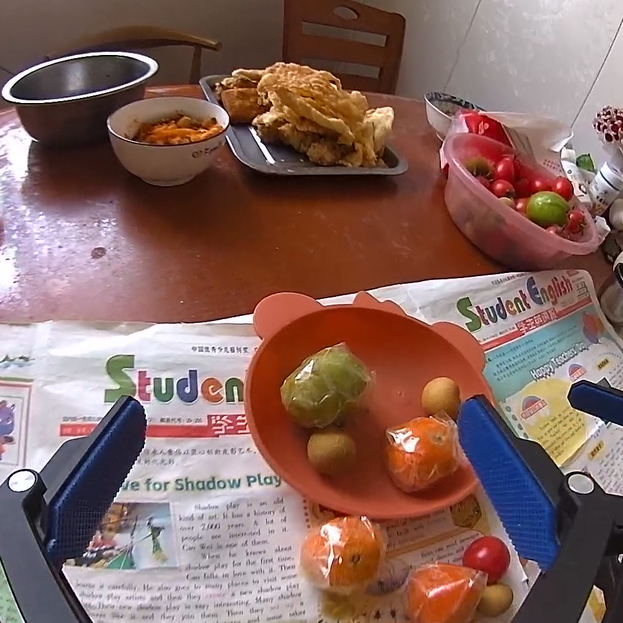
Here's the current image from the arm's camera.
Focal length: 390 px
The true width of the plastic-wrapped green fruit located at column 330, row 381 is 1.8 inches.
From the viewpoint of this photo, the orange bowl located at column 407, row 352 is 10.1 inches away.
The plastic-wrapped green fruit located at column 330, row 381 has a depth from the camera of 7.6 inches.
